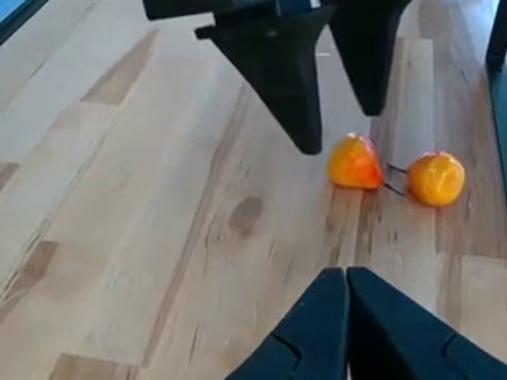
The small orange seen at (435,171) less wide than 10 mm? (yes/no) no
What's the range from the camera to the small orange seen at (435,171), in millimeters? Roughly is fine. 305 mm
